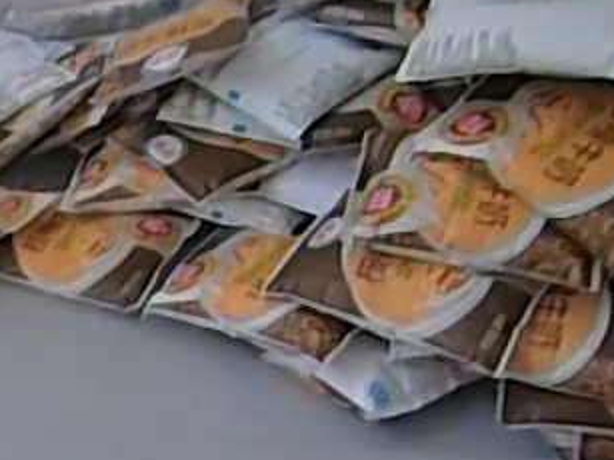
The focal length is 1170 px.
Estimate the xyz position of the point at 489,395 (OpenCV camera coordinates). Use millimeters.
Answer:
(91, 85, 625)

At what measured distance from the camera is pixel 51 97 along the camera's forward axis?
0.75m

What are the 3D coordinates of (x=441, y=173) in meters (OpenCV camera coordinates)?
(0.066, -0.029, 0.620)

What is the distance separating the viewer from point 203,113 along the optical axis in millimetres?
707

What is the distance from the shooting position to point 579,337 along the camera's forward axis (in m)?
0.60

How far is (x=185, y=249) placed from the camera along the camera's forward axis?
707 millimetres

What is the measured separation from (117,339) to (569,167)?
0.854ft

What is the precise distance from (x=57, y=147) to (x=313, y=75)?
188 mm

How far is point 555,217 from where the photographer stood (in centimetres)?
59.4

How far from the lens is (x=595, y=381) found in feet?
1.92

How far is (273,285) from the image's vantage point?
24.75 inches

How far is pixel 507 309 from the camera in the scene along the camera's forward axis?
60.1cm

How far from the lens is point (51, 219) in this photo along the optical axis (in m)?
0.72

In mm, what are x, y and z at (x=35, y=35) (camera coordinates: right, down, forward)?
(-198, -143, 839)
